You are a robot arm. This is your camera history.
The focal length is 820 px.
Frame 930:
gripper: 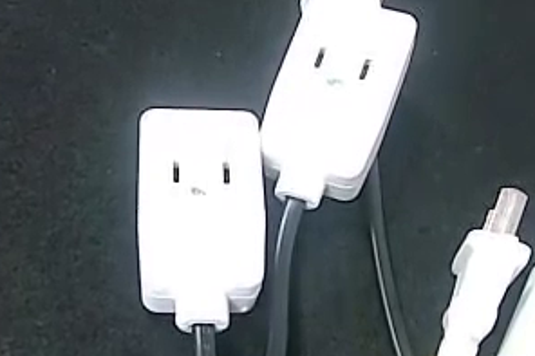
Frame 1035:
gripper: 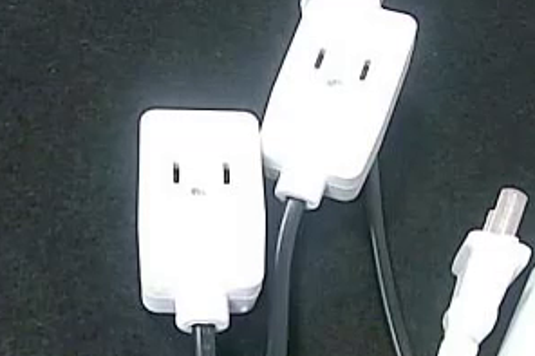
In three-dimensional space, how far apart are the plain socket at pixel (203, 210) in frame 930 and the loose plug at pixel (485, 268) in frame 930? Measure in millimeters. 66 millimetres.
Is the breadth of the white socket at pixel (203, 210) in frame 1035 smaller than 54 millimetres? Yes.
